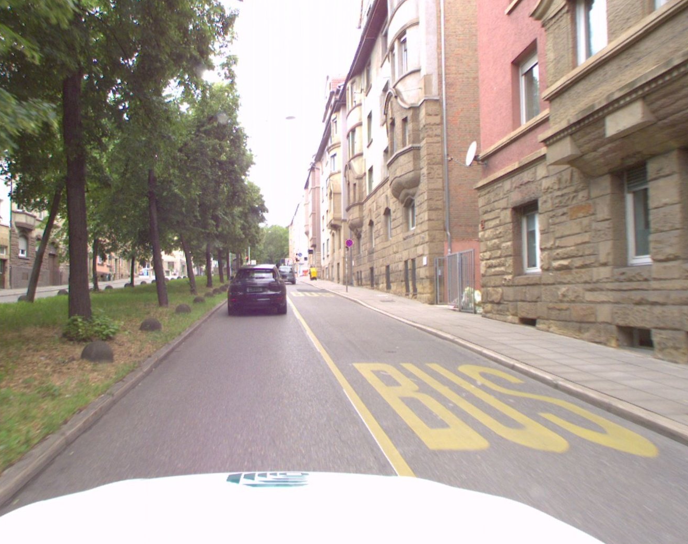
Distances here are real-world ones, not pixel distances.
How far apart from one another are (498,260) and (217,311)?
30.6 feet

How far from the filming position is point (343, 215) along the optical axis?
1695 inches

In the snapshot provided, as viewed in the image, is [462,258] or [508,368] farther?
[462,258]

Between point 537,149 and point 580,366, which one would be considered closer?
point 580,366

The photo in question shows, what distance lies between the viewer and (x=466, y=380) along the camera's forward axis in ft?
24.8

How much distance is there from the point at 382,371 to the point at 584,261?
544cm

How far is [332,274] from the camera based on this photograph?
5012 centimetres

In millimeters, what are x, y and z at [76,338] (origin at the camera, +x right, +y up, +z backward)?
(-4800, -1164, -8379)

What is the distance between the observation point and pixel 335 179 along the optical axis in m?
44.2

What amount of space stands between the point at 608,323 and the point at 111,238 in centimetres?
2338

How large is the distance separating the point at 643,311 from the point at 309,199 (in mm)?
59371

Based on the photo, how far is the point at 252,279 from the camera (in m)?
15.8

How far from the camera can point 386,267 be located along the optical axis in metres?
27.7

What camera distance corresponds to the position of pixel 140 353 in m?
8.38

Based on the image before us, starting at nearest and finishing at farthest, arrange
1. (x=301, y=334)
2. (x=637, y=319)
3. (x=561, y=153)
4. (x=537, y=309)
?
(x=637, y=319), (x=561, y=153), (x=301, y=334), (x=537, y=309)

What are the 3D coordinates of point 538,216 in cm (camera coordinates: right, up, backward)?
(457, 132, -1332)

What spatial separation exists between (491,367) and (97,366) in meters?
6.14

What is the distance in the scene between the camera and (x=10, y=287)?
1306 inches

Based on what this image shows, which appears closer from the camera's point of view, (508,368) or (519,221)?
(508,368)

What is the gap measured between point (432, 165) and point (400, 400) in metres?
15.7

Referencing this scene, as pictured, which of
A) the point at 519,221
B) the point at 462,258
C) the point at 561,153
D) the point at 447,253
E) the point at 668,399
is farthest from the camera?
the point at 447,253

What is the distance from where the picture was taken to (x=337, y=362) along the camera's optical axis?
8.47m

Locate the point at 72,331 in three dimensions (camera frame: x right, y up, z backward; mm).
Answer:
(-4922, -1063, -8469)
